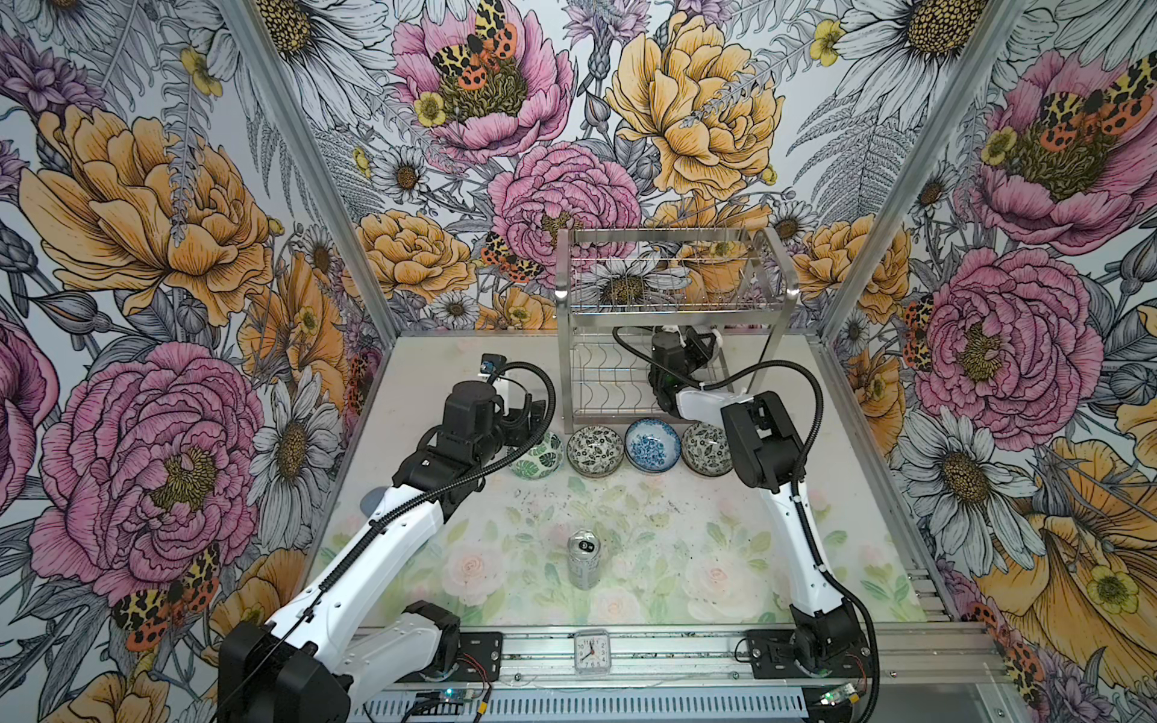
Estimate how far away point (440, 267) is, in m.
1.102
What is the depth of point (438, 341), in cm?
123.3
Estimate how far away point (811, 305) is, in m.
1.222
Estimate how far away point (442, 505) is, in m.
0.533
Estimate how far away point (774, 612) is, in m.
0.804
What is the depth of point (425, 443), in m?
0.598
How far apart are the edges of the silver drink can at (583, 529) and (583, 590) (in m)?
0.127
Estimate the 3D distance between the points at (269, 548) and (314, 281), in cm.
50.6
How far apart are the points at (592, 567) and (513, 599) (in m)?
0.189
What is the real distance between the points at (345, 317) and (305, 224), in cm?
21.8
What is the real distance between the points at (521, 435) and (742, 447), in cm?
33.3
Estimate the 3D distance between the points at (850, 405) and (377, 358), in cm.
121.8
